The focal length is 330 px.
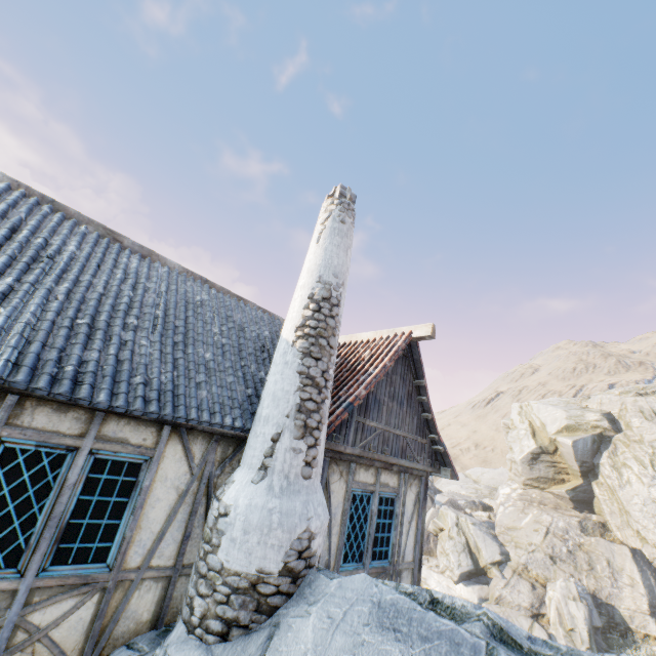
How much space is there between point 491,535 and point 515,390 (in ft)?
196

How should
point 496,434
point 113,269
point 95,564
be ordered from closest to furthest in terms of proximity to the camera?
point 95,564 → point 113,269 → point 496,434

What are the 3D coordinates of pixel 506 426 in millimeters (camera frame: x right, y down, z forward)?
(20364, 11261, 37344)

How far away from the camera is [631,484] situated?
80.9 feet

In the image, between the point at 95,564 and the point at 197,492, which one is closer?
the point at 95,564

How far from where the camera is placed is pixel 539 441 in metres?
31.2

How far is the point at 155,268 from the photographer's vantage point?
659 centimetres

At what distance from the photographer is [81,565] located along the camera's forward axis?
12.7ft

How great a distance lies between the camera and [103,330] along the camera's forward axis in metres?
4.54

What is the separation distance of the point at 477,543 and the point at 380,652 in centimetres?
2833

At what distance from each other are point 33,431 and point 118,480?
44.9 inches

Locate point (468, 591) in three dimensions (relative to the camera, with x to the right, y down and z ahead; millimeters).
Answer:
(10017, 18759, 23312)

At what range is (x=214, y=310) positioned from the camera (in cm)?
697

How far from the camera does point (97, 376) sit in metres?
4.01

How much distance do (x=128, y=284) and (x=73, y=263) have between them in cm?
80

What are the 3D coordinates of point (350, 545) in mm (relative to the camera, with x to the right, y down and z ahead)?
(407, 4018, 6051)

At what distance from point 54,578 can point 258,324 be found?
5.24m

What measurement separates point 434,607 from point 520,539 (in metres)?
28.5

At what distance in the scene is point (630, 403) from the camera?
28.3 m

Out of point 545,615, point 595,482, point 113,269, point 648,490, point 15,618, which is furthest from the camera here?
point 595,482

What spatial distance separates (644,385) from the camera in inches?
1200

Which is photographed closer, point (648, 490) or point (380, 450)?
point (380, 450)

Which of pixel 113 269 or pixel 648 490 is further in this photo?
pixel 648 490
